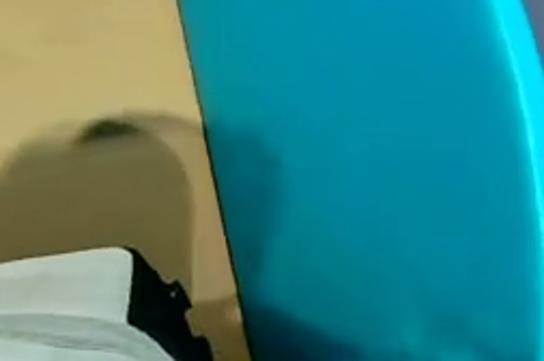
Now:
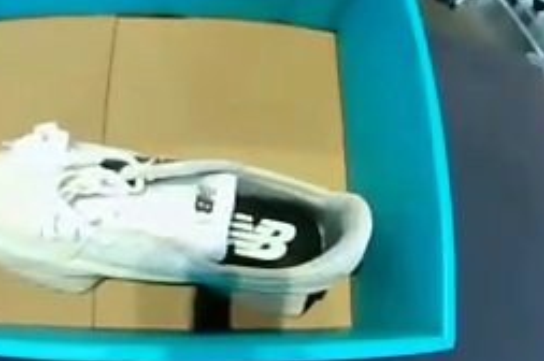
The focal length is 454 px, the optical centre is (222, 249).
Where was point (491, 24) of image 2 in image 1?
out of view
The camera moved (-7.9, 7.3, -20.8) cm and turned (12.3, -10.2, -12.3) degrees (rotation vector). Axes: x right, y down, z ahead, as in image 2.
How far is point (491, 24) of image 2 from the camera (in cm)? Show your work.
Match in image 1: out of view, so can't triangulate
Estimated depth: about 144.6 cm
